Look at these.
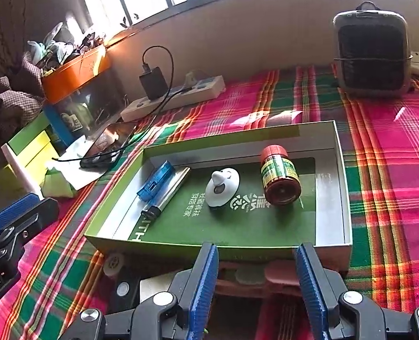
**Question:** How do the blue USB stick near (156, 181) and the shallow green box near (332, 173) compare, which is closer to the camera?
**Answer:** The shallow green box

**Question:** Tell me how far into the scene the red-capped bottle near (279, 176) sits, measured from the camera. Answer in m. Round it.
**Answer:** 0.20 meters

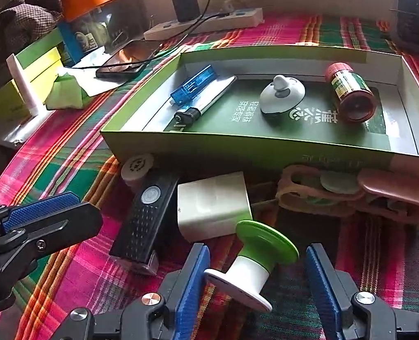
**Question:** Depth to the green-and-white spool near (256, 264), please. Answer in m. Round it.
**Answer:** 0.10 meters

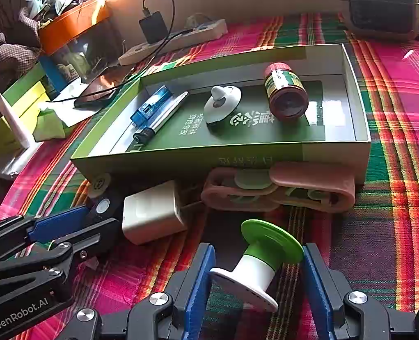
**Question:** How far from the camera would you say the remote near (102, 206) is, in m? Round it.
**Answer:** 0.17 meters

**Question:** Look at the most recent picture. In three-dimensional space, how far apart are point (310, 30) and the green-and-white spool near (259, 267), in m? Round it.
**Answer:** 0.40 meters

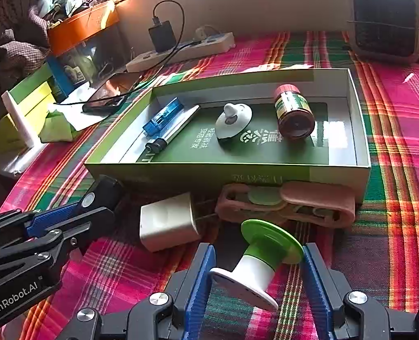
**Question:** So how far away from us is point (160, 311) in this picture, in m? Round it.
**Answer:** 0.07 meters

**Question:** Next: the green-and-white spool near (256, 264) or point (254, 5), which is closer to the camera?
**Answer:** The green-and-white spool near (256, 264)

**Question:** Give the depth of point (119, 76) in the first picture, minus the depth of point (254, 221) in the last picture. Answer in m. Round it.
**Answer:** 0.61 meters

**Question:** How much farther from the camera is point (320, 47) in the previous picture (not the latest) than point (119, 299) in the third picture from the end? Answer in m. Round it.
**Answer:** 0.08 meters

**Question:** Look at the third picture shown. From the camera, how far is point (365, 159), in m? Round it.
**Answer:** 0.12 meters

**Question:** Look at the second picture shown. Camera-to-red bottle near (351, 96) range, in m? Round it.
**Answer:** 0.15 meters

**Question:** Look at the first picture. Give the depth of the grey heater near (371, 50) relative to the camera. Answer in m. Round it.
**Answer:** 0.27 meters

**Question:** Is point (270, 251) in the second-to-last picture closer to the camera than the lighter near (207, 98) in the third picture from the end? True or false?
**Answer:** True

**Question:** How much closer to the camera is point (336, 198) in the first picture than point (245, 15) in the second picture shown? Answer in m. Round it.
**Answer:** 0.21 meters

